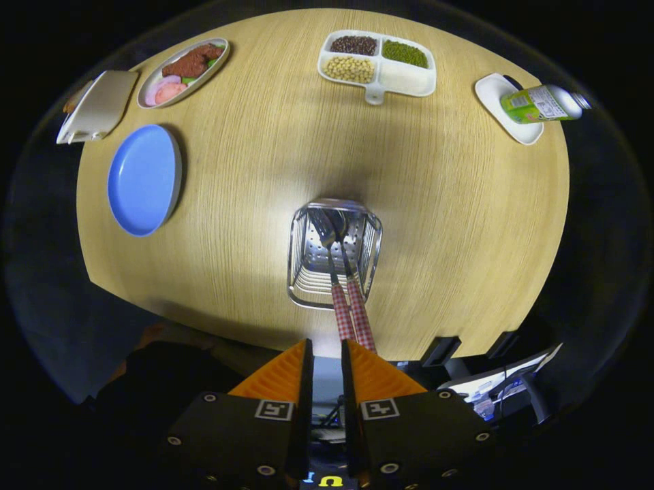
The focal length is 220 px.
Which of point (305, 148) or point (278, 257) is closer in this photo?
point (305, 148)

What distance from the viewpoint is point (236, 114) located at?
23.5cm

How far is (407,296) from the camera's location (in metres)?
0.30

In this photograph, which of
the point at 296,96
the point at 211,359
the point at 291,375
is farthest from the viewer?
the point at 211,359

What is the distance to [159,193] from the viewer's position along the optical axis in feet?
0.88

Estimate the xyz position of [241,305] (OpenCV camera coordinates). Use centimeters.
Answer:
(-13.9, 11.3, 33.2)

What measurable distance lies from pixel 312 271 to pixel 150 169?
32.4 cm

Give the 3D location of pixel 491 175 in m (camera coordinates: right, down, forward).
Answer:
(0.223, -0.112, 0.229)

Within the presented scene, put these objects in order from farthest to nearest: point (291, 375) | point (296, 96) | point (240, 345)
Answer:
point (240, 345) > point (296, 96) > point (291, 375)

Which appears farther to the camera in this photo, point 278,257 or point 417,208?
point 278,257

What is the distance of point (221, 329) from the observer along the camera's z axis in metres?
0.36

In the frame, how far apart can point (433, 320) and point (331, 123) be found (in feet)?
1.16

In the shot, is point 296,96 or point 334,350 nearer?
point 296,96

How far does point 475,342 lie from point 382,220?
0.33 meters

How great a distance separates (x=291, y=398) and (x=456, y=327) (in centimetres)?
34.4

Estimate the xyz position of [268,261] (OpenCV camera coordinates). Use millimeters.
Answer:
(-80, 26, 300)

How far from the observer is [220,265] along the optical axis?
31.0 cm

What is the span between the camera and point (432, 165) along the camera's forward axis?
9.33 inches

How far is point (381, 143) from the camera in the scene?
23.5 cm

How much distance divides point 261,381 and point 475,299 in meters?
0.34

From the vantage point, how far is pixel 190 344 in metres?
0.33

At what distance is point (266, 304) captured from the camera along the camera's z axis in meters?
0.33

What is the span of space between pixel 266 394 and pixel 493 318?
1.324 ft
